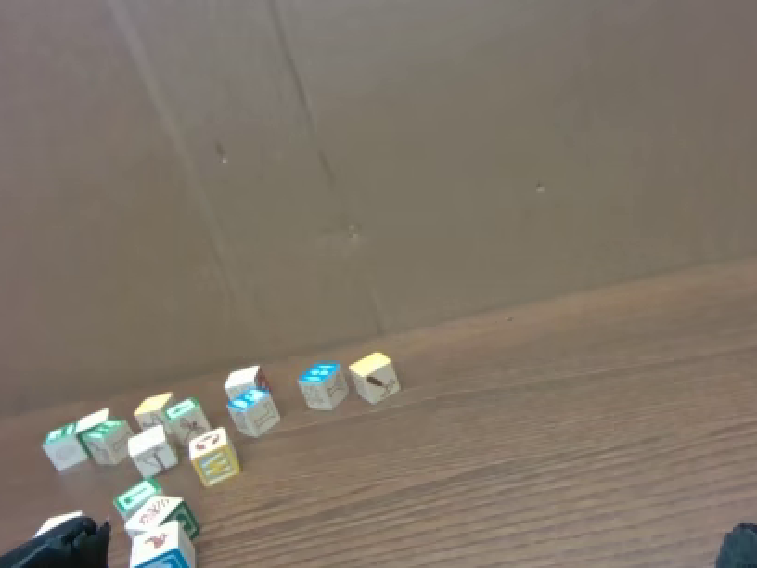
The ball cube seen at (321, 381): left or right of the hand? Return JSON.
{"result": "left"}
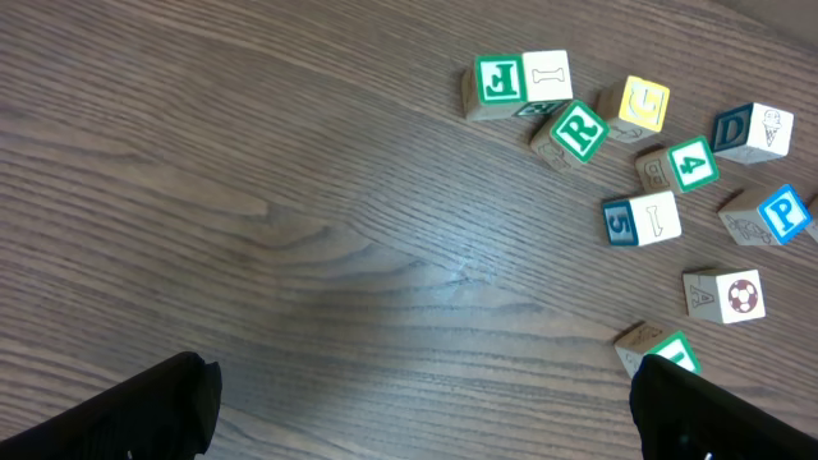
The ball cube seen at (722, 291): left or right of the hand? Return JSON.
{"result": "right"}
